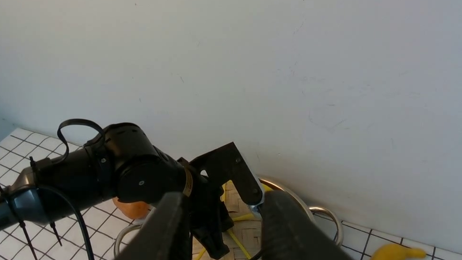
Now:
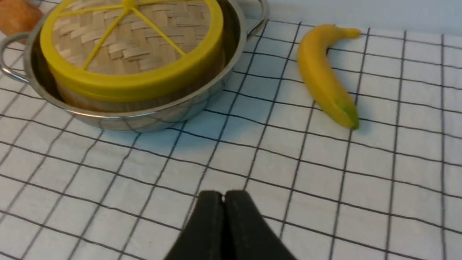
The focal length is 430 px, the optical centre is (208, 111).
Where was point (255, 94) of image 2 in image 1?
out of view
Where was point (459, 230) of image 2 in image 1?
out of view
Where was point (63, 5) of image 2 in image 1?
hidden
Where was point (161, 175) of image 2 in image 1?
out of view
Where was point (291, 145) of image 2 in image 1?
out of view
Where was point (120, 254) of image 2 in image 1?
out of view
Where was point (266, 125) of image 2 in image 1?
out of view
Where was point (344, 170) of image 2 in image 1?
out of view
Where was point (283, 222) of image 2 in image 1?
out of view
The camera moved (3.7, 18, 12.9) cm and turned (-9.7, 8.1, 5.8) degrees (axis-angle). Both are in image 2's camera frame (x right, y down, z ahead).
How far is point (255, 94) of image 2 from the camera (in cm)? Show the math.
Same point in image 1: out of view, so can't triangulate
Estimated depth ≈ 55.4 cm
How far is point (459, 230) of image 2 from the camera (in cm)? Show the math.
Same point in image 1: out of view, so can't triangulate
Estimated depth ≈ 40.7 cm
